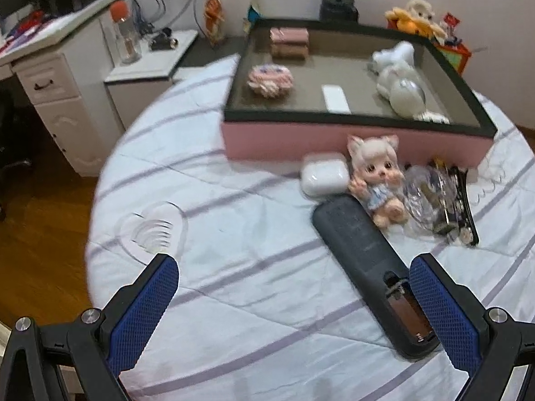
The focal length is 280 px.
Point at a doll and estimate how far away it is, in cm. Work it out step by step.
Location: (378, 176)
Opposite edges: (372, 138), (380, 228)
Span in the image = sqrt((380 - 372)^2 + (228 - 138)^2) = 90 px
True span ≈ 7.7 cm
Distance = focal length * true span / span in the image = 280 * 7.7 / 90 = 24.0 cm
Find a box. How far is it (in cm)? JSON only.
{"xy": [292, 127], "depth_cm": 23.9}
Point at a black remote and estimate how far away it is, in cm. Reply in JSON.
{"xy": [362, 250], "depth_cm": 20.0}
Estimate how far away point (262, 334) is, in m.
0.170
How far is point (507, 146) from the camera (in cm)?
30.6
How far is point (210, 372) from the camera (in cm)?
14.9
